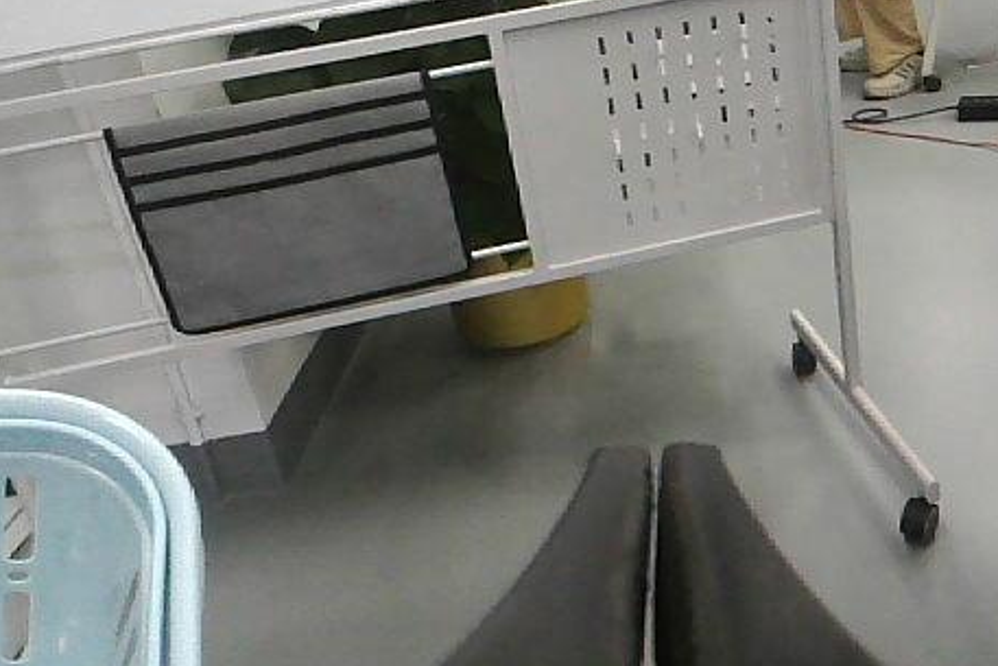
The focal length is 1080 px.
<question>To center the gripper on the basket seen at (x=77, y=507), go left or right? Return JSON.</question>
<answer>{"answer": "left"}</answer>
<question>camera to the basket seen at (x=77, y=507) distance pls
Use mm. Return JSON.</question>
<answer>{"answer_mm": 315}</answer>
